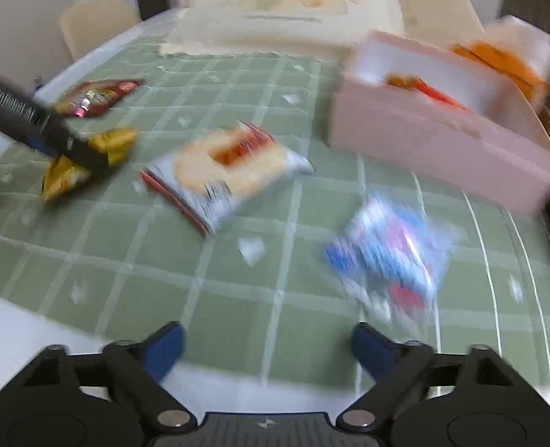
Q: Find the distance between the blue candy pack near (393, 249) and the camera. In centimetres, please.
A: roughly 17.9 centimetres
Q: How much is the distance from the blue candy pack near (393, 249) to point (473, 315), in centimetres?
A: roughly 7.0 centimetres
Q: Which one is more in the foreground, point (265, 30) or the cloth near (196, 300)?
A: the cloth near (196, 300)
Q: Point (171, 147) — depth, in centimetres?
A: roughly 26.9 centimetres
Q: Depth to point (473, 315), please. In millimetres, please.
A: roughly 164 millimetres
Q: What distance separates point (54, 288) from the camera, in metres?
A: roughly 0.174 metres
